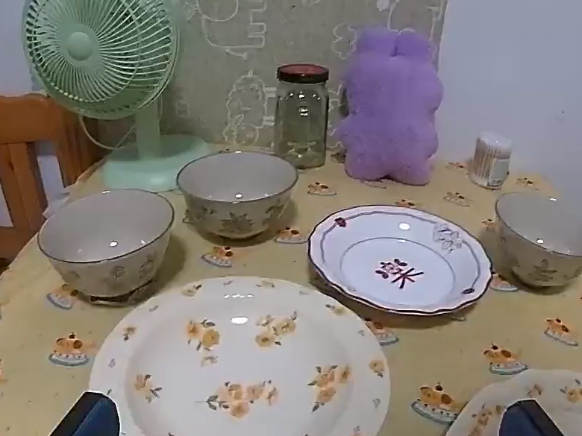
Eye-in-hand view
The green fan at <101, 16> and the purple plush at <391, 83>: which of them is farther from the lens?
The purple plush is further away.
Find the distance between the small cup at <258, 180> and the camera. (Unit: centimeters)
It's roughly 50.2 cm from the lens.
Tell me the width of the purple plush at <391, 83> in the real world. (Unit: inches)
About 4.7 in across.
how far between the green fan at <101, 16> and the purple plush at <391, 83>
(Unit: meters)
approx 0.368 m
